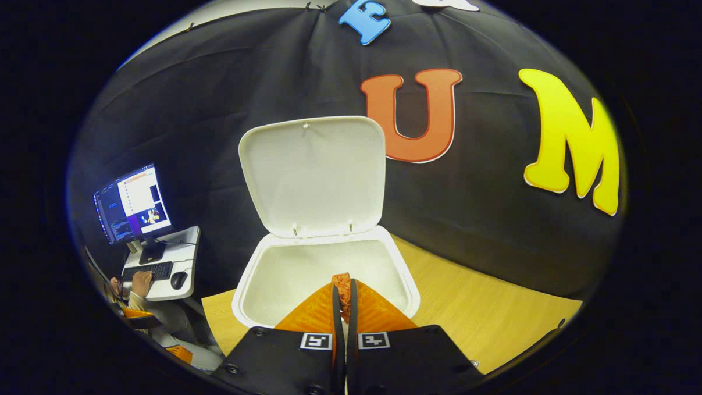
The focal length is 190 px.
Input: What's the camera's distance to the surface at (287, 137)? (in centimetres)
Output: About 20.5 centimetres from the camera.
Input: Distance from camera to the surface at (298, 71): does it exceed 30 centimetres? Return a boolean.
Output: true
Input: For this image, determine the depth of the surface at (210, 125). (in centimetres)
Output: Estimated at 64.7 centimetres.
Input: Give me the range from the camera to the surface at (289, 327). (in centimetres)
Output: Roughly 7.0 centimetres from the viewpoint.
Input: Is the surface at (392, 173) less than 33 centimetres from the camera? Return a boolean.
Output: false
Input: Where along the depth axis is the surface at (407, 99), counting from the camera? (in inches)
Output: Close to 15.8 inches.
